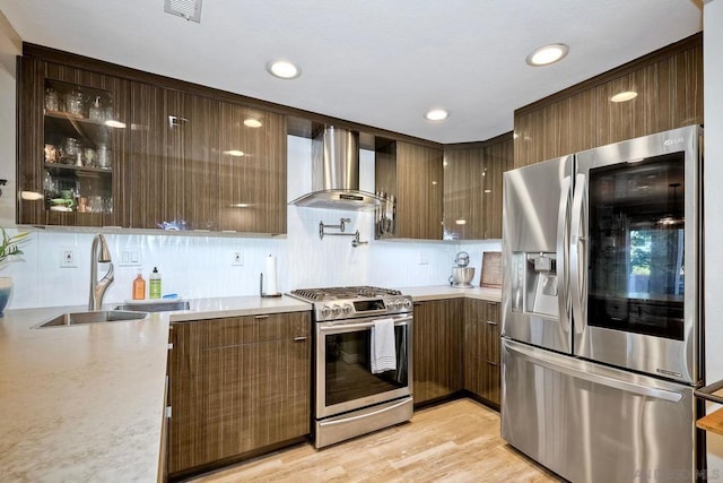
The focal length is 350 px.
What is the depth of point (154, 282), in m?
2.25
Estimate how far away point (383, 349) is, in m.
2.38
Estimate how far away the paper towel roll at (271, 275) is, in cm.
252.1
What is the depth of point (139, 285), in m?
2.23
